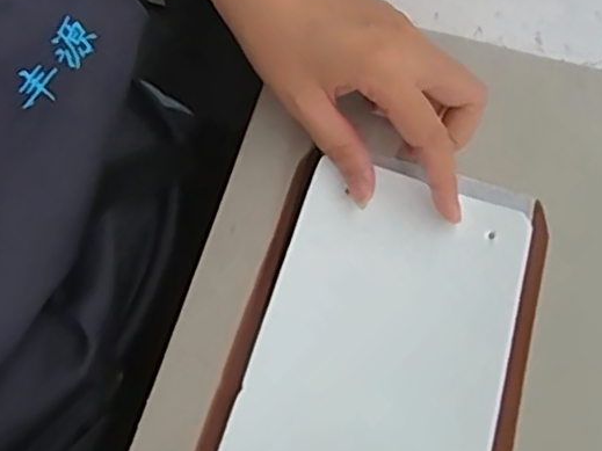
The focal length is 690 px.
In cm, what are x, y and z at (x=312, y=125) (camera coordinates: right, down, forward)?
(0.6, -4.9, 32.9)

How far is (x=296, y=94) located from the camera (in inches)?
12.69

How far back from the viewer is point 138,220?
408 millimetres

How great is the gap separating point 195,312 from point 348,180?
0.315ft

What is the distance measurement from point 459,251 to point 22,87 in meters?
0.210

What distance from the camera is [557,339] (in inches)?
13.76

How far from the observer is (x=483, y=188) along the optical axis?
350 mm

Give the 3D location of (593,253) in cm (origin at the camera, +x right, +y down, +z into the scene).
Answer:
(14.9, 1.3, 35.2)

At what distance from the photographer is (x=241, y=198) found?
1.182 ft

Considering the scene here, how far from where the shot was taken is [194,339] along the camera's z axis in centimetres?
34.3

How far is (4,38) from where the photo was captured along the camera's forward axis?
24.5cm

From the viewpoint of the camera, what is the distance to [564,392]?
0.342 metres

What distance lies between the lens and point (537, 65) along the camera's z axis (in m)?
0.371

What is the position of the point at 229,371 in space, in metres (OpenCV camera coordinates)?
(-0.032, 0.064, 0.339)
